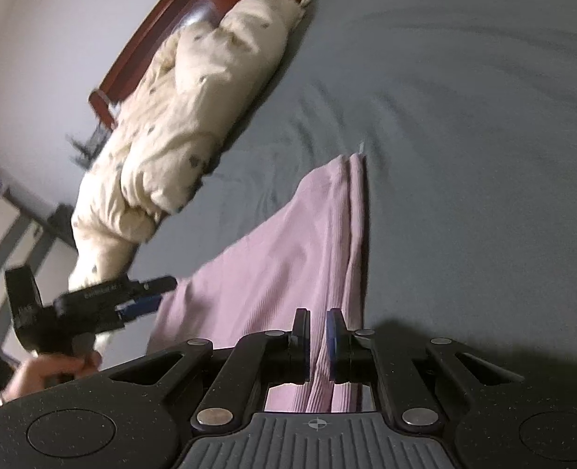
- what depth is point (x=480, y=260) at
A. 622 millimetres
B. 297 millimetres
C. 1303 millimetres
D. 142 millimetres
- D.
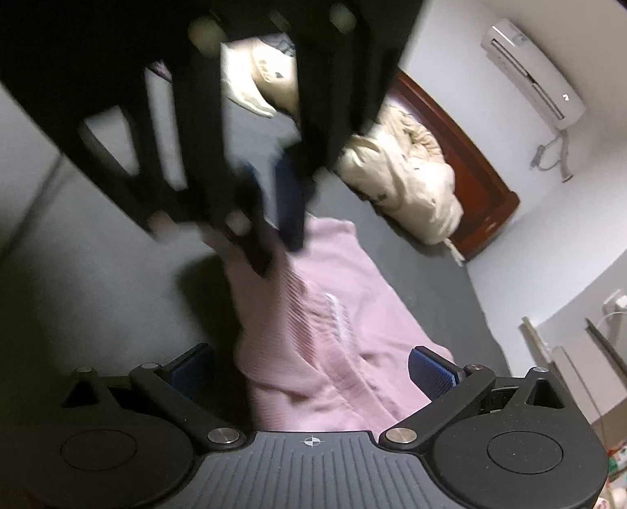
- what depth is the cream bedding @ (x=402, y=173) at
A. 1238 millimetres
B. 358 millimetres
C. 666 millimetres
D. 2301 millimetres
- C.
